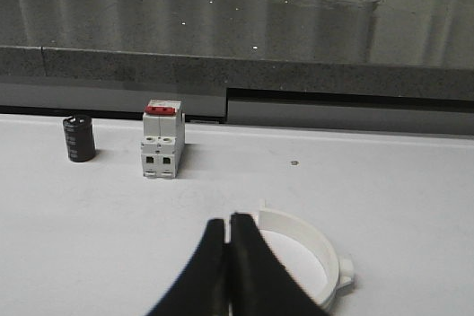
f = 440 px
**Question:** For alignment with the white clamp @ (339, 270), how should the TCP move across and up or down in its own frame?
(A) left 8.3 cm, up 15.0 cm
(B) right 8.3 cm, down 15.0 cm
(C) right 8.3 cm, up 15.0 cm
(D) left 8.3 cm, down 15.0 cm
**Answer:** B

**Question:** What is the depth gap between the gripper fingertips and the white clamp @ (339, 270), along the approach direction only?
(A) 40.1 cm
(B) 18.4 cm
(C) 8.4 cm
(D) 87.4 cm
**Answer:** B

